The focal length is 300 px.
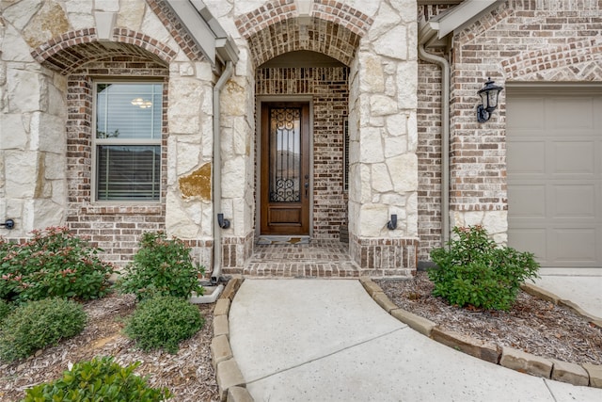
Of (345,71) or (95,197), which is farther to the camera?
(345,71)

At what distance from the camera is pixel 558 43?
356 cm

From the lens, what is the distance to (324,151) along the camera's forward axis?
5004 mm

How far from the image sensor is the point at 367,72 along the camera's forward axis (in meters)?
3.35

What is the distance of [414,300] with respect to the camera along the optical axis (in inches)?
109

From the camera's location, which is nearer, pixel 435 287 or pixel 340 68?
pixel 435 287

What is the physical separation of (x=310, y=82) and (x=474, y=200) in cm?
306

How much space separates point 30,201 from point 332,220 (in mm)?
3918

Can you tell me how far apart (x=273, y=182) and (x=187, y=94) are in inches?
88.4

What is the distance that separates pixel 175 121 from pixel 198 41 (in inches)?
33.1

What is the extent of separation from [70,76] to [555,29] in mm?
5842

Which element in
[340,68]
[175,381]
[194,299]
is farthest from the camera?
[340,68]

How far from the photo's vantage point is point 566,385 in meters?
1.79

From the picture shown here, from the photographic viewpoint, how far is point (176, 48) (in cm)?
319

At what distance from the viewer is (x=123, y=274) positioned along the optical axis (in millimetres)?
3312

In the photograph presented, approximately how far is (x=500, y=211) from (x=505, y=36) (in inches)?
82.8

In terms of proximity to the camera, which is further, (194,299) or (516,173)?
(516,173)

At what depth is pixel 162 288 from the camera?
8.02 ft

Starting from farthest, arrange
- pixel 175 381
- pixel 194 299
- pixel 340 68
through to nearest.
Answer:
pixel 340 68 > pixel 194 299 > pixel 175 381

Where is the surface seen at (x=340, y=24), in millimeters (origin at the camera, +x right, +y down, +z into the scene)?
(439, -1977, 3342)

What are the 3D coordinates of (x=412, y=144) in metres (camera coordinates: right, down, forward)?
(1.25, -0.63, 3.33)

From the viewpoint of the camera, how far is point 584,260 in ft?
12.6

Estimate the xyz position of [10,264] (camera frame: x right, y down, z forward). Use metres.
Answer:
(-2.50, 0.54, 2.56)
